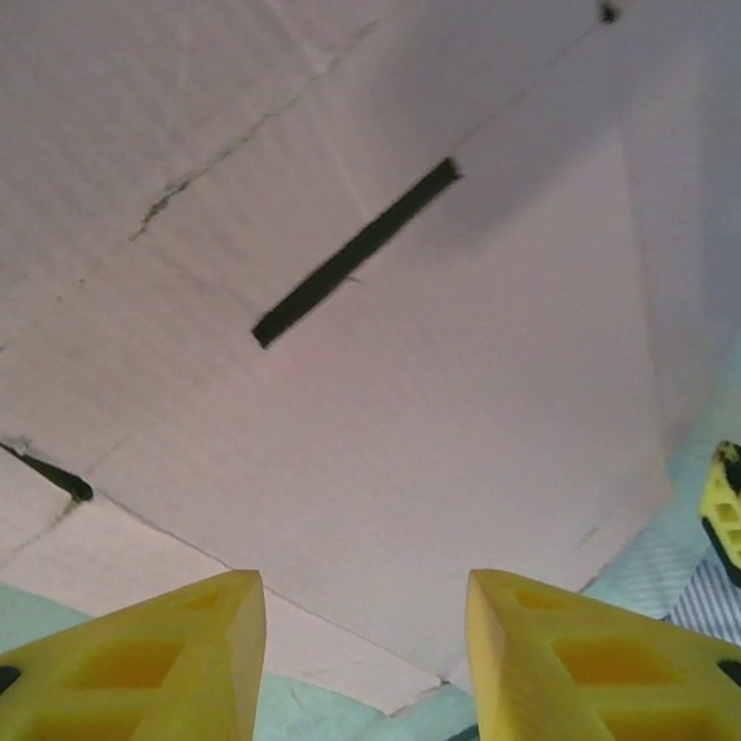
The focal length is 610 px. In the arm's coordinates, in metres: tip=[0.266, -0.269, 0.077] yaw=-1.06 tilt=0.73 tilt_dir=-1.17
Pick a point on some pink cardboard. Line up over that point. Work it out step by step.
Pink cardboard: at (416, 386)
Going straight down, the gripper lands at: (184, 437)
Error right in the picture ≈ 0.069 m
Error up in the picture ≈ -0.014 m (as if seen from straight overhead; perspective puts the point's pixel above the landing spot)
Picture right, in the arm's axes = (cos(yaw), sin(yaw)) = (cos(-1.06), sin(-1.06)) = (0.489, -0.872)
Picture up, in the arm's axes = (-sin(yaw), cos(yaw)) = (0.872, 0.489)
Move = error right × picture right + error up × picture up = 0.069 × (0.489, -0.872) + (-0.014) × (0.872, 0.489) = (0.022, -0.067) m
Goal = tip + move = (0.266, -0.269) + (0.022, -0.067) = (0.288, -0.336) m
Distance to move = √(0.022² + (-0.067)²) = 0.071 m
Lined up to begin with (within 0.02 m)? 0.071 ≥ 0.02, so no
